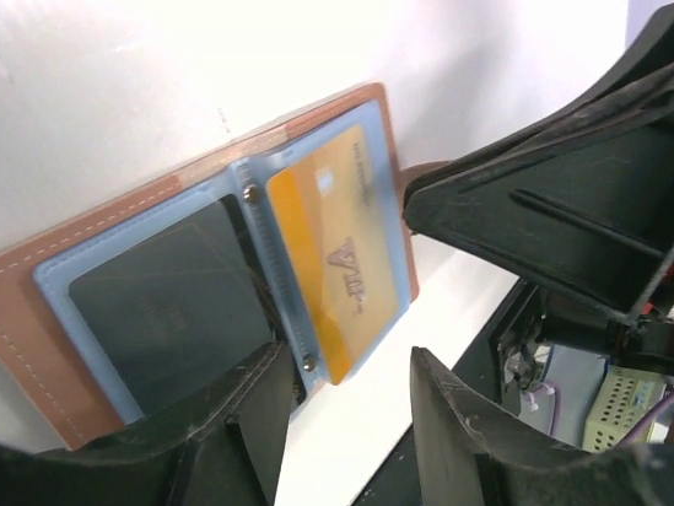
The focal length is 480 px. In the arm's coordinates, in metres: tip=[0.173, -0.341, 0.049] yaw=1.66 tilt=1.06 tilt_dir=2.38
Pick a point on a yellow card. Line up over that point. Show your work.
Yellow card: pixel (323, 197)
Spot straight below the gripper: (279, 330)
Offset right in the image ≈ 0.020 m
Offset up in the image ≈ 0.044 m
Image right, in the arm's axes = (cos(yaw), sin(yaw)) = (cos(1.66), sin(1.66)) = (-0.089, 0.996)
Image up, in the arm's axes = (-sin(yaw), cos(yaw)) = (-0.996, -0.089)
Move = offset right × image right + offset up × image up = 0.020 × (-0.089, 0.996) + 0.044 × (-0.996, -0.089) = (-0.046, 0.016) m
New position = tip + move = (0.173, -0.341) + (-0.046, 0.016) = (0.127, -0.325) m
Length of the move = √((-0.046)² + 0.016²) = 0.049 m
Lined up before moving (within 0.02 m)? 0.049 ≥ 0.02, so no
